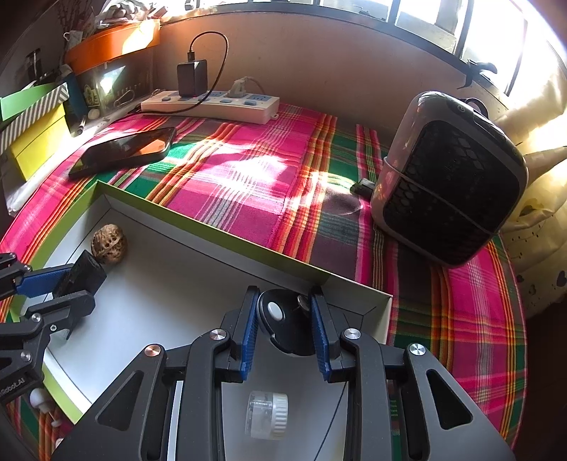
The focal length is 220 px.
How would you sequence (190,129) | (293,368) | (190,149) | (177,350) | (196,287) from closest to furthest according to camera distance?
1. (177,350)
2. (293,368)
3. (196,287)
4. (190,149)
5. (190,129)

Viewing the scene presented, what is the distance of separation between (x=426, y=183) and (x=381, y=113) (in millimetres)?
300

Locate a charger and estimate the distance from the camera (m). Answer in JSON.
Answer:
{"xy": [192, 79], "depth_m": 0.264}

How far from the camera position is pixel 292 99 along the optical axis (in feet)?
1.235

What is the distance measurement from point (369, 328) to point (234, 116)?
31.0cm

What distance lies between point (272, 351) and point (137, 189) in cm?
19.1

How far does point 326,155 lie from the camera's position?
0.253 metres

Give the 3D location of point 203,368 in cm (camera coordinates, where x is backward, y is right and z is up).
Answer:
(-6.0, -2.6, -4.3)

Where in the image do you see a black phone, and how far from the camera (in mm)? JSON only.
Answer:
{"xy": [124, 151], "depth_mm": 205}

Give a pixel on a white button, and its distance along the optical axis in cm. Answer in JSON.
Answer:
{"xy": [274, 311], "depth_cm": 10.4}

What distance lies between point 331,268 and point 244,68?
439mm

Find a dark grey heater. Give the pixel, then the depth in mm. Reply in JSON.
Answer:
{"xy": [450, 198], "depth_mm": 121}

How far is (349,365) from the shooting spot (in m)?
0.067

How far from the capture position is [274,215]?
17.9 centimetres

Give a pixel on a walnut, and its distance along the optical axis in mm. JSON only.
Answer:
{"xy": [107, 243], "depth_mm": 116}

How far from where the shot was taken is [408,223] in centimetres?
15.3

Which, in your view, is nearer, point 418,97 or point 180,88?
point 418,97

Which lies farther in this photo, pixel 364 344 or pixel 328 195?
pixel 328 195

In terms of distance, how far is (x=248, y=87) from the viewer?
31.6 centimetres

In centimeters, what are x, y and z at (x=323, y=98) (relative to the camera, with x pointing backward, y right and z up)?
(-35.6, 8.0, 27.1)

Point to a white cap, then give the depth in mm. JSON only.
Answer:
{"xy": [266, 415], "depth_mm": 73}

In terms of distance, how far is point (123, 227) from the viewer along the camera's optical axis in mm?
151

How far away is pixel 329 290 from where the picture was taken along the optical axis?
0.401ft
